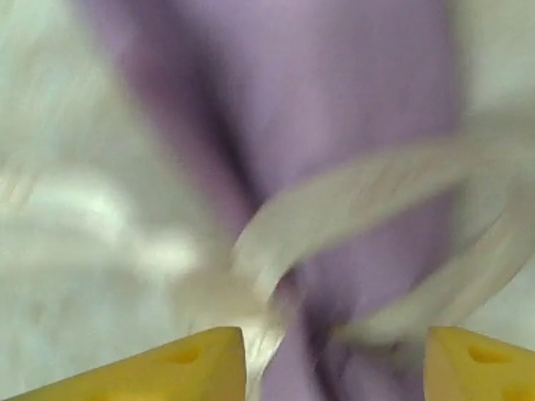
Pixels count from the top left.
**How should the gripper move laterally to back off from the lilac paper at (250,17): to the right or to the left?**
right

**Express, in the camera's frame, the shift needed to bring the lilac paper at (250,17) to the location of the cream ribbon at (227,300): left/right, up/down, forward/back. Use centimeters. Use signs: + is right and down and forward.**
(-1.0, 11.1, 0.5)

